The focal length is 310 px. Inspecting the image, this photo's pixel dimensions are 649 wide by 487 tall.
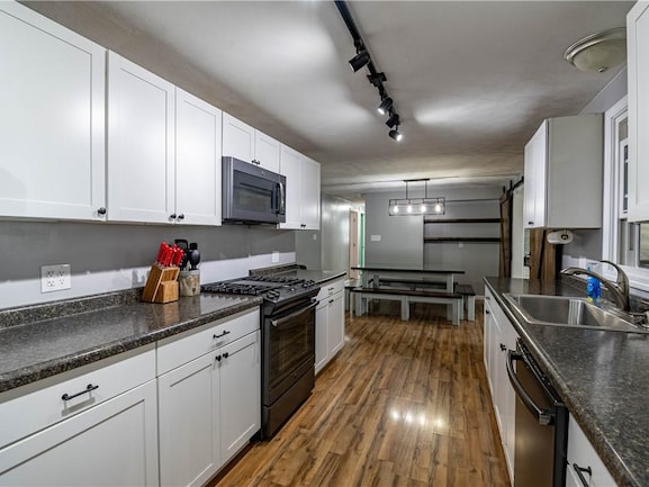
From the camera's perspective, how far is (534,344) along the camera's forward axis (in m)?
1.19

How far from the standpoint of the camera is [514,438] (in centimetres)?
152

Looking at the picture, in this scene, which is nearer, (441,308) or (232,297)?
(232,297)

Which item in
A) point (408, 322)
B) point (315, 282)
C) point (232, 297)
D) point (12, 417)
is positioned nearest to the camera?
point (12, 417)

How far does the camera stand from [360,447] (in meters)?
2.00

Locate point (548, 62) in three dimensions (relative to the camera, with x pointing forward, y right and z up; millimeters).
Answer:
(1895, 1348, 1091)

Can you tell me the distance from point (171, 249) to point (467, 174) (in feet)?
16.1

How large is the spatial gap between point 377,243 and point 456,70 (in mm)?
5674

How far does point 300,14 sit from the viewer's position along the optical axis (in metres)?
1.48

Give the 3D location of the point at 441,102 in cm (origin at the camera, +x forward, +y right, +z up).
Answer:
(249, 92, 111)

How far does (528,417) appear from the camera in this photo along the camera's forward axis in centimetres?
124

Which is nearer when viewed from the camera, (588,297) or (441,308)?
(588,297)

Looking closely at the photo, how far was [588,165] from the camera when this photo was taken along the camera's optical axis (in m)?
2.20

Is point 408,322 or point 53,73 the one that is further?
point 408,322

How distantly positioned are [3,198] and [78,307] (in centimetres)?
68

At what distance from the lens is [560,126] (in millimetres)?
2205

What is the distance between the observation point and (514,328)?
1.57 metres

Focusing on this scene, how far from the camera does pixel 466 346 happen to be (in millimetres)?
3841

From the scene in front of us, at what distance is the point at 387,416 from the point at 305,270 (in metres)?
1.91

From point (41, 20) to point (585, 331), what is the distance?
8.37ft

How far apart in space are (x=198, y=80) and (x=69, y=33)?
872 millimetres

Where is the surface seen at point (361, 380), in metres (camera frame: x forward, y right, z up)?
(2.93, 0.34, -1.28)

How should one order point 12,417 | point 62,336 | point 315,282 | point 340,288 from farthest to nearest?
1. point 340,288
2. point 315,282
3. point 62,336
4. point 12,417
